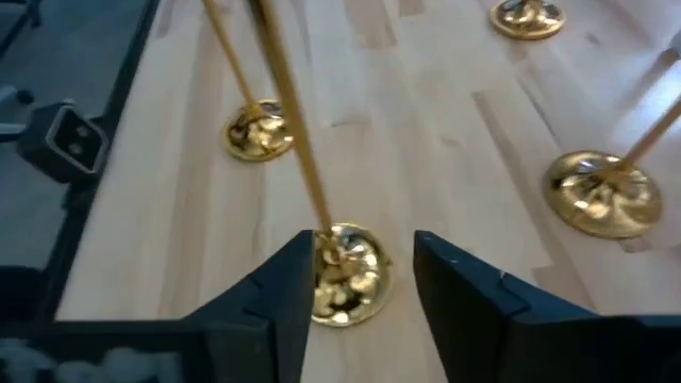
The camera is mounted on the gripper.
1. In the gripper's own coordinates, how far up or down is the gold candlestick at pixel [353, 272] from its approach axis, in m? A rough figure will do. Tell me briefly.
Go 0.07 metres down.
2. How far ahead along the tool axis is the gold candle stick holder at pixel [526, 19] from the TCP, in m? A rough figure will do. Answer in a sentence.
Only counting the approach direction, the gold candle stick holder at pixel [526, 19] is forward of the fingertip plane by 0.26 metres.
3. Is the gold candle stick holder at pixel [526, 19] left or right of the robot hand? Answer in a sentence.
With the gripper as reference, the gold candle stick holder at pixel [526, 19] sits to the right.
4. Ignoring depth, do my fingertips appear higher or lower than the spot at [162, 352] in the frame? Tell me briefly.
The fingertips are higher in the frame.
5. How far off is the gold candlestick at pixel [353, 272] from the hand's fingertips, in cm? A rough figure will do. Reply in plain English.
Straight-line range from the fingertips to the gold candlestick at pixel [353, 272]: 11 centimetres.
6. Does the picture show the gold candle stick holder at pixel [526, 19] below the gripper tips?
No.
